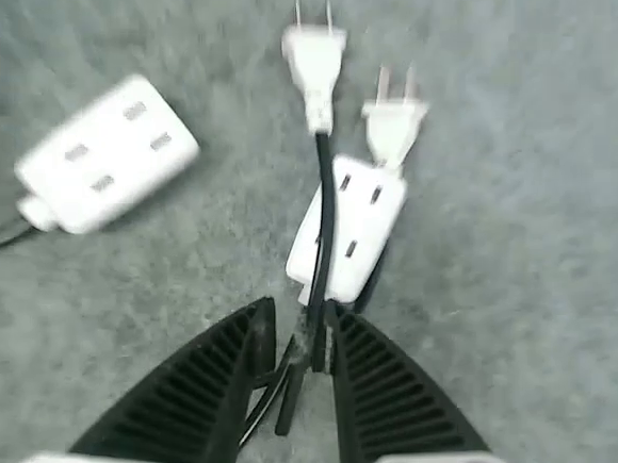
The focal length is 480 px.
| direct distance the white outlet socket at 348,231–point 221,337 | 0.08 m |
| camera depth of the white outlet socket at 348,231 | 0.18 m |
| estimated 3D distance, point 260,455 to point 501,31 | 0.22 m |
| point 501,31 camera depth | 0.23 m |
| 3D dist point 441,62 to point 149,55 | 0.13 m |
